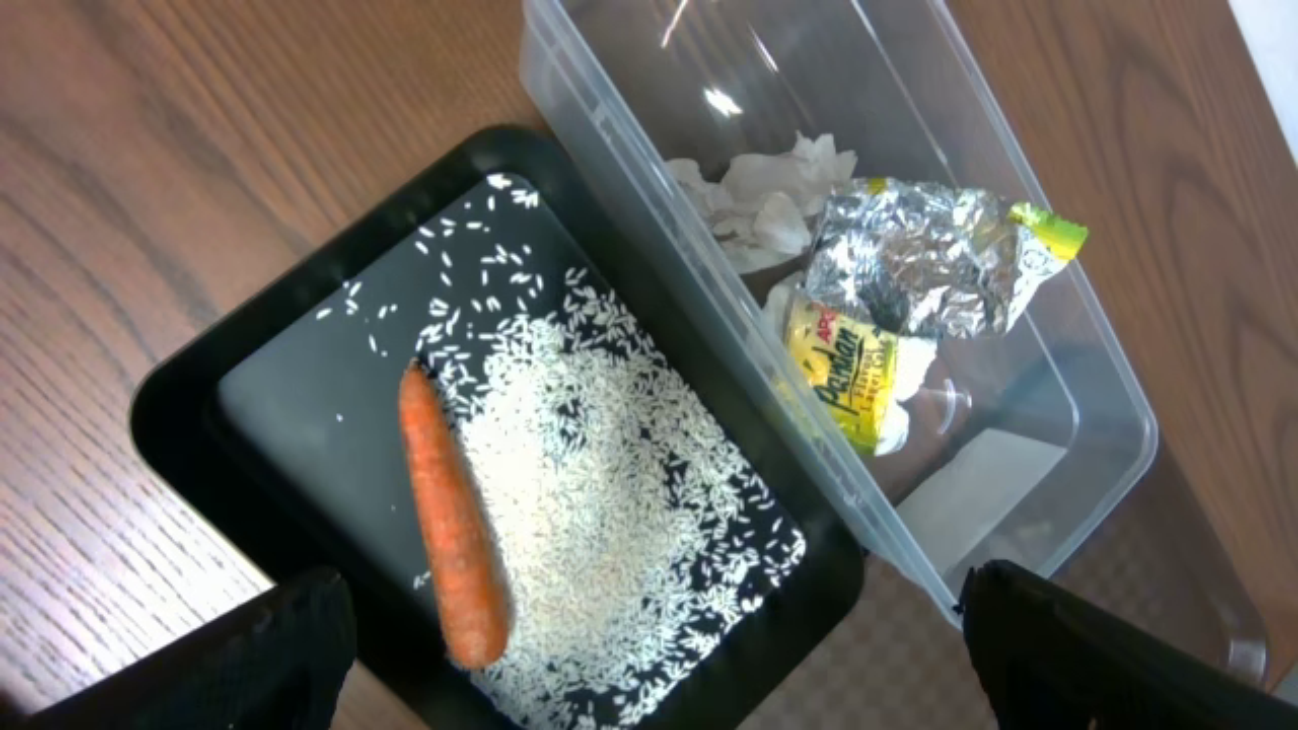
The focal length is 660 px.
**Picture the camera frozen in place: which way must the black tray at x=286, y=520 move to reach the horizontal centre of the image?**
right

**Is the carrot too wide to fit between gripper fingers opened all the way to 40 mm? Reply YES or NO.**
NO

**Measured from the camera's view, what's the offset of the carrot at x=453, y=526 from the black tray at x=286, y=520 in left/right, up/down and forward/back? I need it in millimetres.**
70 mm right, 2 mm down, 1 mm back

